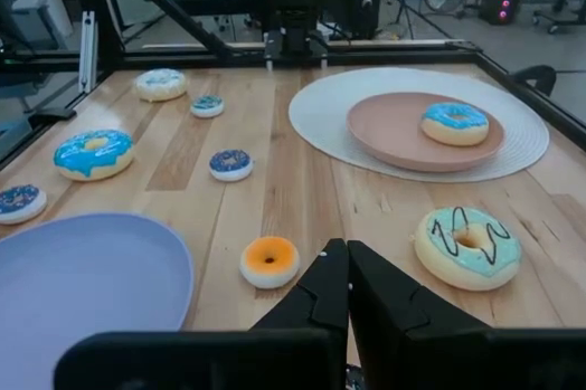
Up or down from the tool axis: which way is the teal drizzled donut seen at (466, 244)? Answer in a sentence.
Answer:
Move down.
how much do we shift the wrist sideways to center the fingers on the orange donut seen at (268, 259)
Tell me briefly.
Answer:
Just about 4.5 centimetres to the left.
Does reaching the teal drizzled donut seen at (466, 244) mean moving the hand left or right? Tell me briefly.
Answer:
Going by the photo, right.
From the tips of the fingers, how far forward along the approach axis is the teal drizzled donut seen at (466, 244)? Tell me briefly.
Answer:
17.5 centimetres forward.
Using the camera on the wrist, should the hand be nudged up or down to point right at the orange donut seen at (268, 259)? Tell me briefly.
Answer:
Down, in the image.
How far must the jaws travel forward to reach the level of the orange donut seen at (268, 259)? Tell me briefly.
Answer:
16.7 centimetres along the approach axis.
